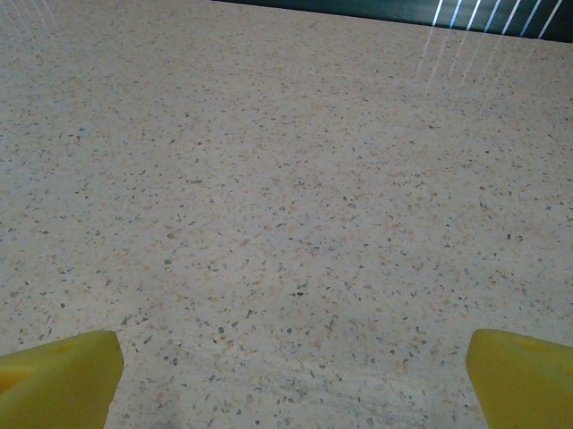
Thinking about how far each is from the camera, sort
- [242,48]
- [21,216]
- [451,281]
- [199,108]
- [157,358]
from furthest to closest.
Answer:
[242,48], [199,108], [21,216], [451,281], [157,358]

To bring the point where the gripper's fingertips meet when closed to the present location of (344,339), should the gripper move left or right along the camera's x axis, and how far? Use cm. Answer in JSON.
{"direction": "right", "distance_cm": 2.6}

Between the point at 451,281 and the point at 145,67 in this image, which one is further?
the point at 145,67

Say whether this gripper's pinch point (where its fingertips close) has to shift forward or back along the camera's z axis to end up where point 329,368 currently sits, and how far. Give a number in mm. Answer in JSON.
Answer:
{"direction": "forward", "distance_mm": 67}

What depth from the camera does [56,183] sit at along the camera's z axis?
0.745 feet

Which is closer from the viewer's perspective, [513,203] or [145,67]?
[513,203]

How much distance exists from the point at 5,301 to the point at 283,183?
6.46 inches

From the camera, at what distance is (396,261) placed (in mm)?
196

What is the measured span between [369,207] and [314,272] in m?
0.058

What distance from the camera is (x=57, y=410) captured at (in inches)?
2.76

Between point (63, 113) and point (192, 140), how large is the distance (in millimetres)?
112

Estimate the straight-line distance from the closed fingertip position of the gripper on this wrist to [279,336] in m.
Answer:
0.079

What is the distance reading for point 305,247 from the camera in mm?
200

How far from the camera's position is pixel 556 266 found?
195 millimetres

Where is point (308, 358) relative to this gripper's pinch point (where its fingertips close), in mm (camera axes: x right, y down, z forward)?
(8, 31, 69)

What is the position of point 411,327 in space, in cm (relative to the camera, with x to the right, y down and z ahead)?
(6.1, 5.4, 17.2)

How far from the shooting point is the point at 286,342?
0.546 ft

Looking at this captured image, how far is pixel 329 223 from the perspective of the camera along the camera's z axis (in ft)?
0.692

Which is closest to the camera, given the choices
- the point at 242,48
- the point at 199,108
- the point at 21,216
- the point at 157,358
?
the point at 157,358

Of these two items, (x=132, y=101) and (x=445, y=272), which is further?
(x=132, y=101)

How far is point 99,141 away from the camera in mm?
254

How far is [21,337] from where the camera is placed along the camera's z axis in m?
0.165

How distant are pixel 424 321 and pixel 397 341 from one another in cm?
1.9

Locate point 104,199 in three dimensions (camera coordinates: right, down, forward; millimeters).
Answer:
(-115, -12, 219)

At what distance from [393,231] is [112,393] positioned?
0.540 feet

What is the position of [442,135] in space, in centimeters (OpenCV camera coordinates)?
(11.8, -6.3, 26.5)

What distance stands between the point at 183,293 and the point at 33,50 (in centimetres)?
31.6
